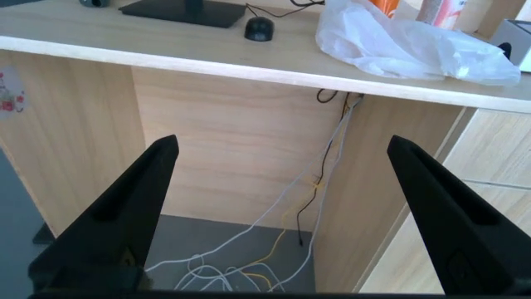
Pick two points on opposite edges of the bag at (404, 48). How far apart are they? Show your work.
True size ≈ 28.0 cm
Edge pixels: (319, 20), (511, 84)
Size in pixels = √((511 − 319)² + (84 − 20)²) = 202 px
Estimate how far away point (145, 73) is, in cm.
82.2
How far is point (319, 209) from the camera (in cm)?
109.5
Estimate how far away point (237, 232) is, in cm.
115.5
